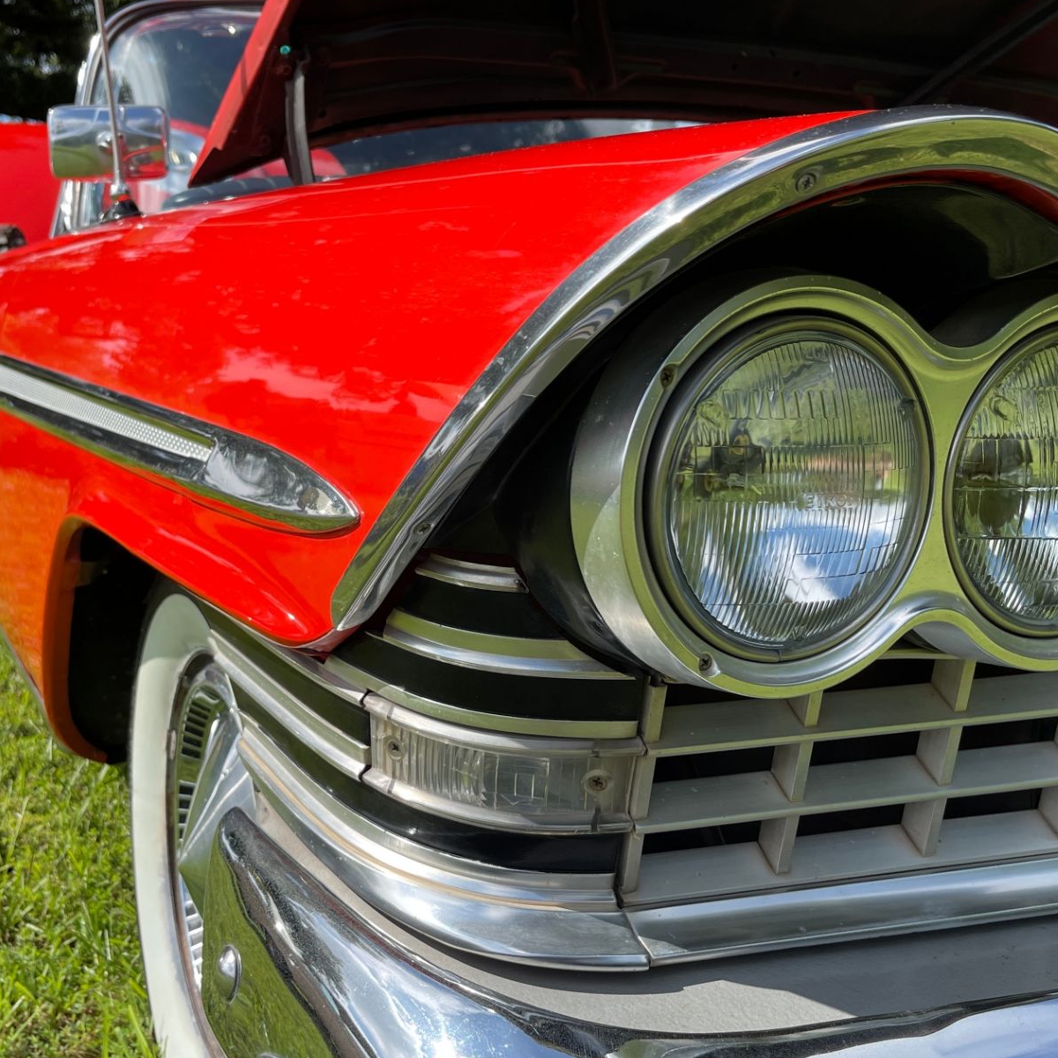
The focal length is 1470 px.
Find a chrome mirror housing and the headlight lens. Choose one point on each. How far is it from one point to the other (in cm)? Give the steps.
Chrome mirror housing: pixel (96, 143), depth ≈ 131.1 cm
Headlight lens: pixel (789, 490), depth ≈ 69.5 cm
Offset across the image ≈ 54.9 cm
Depth offset = 131.1 − 69.5 = 61.6 cm
Straight-line distance = √(offset across the image² + depth offset²) = √(54.9² + 61.6²) = 82.5 cm
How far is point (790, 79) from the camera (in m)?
1.296
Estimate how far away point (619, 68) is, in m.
1.252
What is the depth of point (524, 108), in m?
1.270
